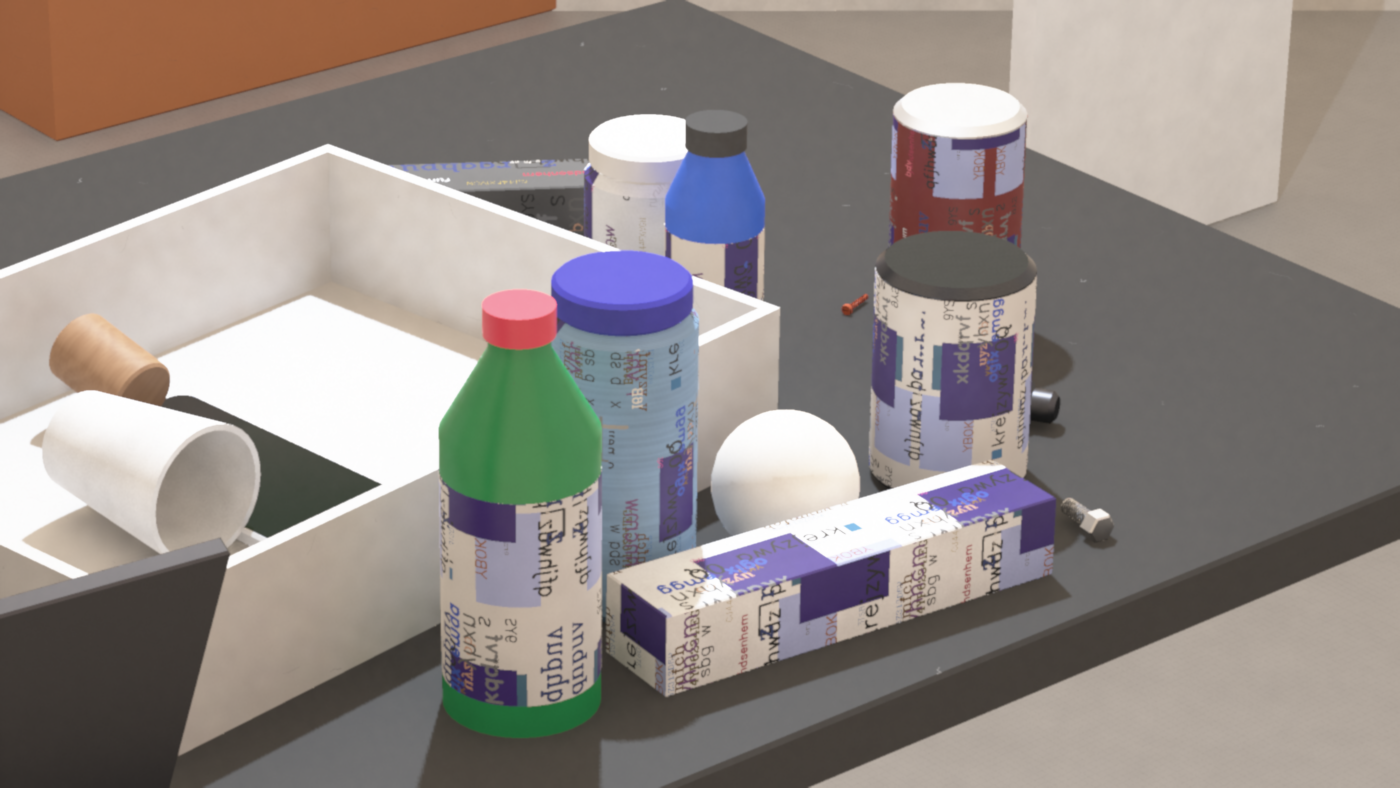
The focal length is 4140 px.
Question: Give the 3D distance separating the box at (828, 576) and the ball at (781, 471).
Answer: About 0.07m apart.

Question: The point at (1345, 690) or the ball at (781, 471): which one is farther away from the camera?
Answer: The point at (1345, 690), it's more distant.

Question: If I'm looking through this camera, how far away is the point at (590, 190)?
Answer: Around 2.05m.

